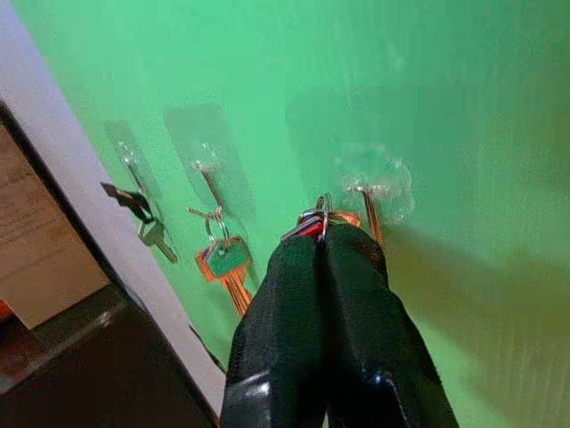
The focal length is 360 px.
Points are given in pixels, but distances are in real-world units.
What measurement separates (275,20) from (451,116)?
51 mm

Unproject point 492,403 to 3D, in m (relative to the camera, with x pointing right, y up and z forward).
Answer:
(0.065, -0.060, 0.111)

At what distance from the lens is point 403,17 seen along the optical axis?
0.070 m

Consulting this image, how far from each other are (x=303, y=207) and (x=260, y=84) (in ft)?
0.142

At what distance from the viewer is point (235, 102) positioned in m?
0.123

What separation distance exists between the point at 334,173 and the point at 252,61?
0.041 m

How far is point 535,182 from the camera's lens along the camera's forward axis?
0.225 feet

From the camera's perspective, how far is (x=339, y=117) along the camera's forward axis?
94mm

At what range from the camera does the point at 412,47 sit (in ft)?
0.236

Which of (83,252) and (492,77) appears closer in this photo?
(492,77)

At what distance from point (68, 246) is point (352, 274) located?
2.587 feet

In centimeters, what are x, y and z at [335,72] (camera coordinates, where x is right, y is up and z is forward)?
(1.3, 3.4, 8.8)

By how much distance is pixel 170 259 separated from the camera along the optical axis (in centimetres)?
28.1

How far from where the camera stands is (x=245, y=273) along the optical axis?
7.69 inches

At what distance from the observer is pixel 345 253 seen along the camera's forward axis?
8.6 cm

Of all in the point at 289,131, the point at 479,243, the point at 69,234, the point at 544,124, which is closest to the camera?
the point at 544,124

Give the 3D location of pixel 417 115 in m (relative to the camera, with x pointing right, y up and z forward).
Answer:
(0.029, 0.021, 0.079)

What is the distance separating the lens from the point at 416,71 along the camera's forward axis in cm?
7.4

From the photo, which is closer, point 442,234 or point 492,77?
point 492,77

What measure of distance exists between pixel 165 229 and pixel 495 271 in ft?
0.769

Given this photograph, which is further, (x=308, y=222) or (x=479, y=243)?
(x=308, y=222)

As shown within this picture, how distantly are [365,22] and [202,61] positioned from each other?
6.7 centimetres

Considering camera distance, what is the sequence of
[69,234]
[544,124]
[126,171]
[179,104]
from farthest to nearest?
[69,234] → [126,171] → [179,104] → [544,124]
